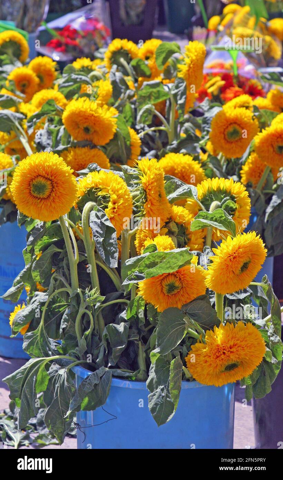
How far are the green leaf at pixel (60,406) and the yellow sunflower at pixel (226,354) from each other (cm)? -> 35 centimeters
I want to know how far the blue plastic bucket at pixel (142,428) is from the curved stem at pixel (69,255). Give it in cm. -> 35 centimeters
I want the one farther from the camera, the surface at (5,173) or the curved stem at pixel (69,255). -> the surface at (5,173)
